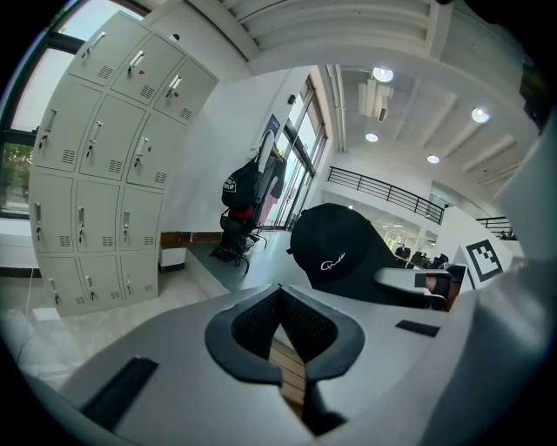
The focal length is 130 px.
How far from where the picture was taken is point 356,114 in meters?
4.022

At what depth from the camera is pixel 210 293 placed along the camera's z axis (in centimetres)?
112.5

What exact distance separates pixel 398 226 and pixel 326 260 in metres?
8.340

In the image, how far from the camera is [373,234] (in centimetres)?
20.2

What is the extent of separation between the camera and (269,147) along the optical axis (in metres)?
1.288

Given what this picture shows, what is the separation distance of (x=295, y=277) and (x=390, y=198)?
6.117m

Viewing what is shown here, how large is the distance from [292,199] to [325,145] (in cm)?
317.7

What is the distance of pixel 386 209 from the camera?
5.022 m

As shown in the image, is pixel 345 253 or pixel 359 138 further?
pixel 359 138

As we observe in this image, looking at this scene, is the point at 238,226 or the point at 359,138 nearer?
the point at 238,226

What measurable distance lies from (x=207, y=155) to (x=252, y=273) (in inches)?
56.80

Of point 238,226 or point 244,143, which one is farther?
point 244,143

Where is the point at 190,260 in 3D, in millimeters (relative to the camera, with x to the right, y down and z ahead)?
(-1012, 435, 1302)

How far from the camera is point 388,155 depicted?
4.765 metres

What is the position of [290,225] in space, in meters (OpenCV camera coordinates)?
(0.431, 0.127, 5.040)

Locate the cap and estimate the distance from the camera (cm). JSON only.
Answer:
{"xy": [335, 253], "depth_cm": 21.1}

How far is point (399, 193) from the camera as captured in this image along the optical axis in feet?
15.489

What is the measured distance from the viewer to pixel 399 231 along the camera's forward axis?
566.3 centimetres
